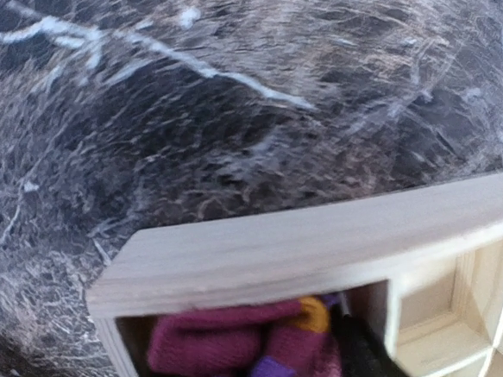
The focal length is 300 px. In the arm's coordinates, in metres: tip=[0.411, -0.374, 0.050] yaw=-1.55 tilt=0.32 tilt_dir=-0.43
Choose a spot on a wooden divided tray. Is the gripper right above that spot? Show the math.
Wooden divided tray: pixel (443, 266)
Where the gripper would land: (263, 286)
Gap right in the picture ≈ 0.087 m
Gap up in the picture ≈ 0.003 m
Picture right, in the arm's axes = (cos(yaw), sin(yaw)) = (cos(-1.55), sin(-1.55)) = (0.021, -1.000)
Picture up, in the arm's axes = (-sin(yaw), cos(yaw)) = (1.000, 0.021)
Move = gap right · picture right + gap up · picture up = 0.087 · (0.021, -1.000) + 0.003 · (1.000, 0.021) = (0.005, -0.087) m
New position = tip + move = (0.411, -0.374) + (0.005, -0.087) = (0.416, -0.461) m
Length of the move = √(0.005² + (-0.087)²) = 0.087 m
Lined up (within 0.02 m)? 0.087 ≥ 0.02, so no
